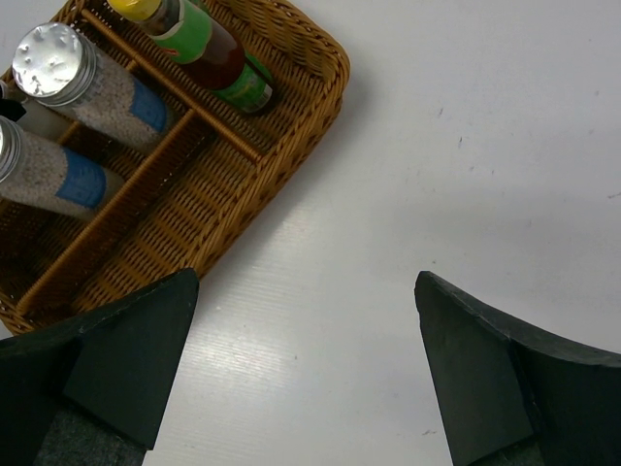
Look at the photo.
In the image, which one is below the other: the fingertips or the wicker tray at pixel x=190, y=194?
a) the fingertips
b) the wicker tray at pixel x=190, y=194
a) the fingertips

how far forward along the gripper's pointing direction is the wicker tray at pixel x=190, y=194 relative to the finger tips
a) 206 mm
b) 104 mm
a) 206 mm

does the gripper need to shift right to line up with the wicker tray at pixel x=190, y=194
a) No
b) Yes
a) No

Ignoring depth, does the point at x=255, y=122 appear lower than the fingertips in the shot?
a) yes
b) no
b) no

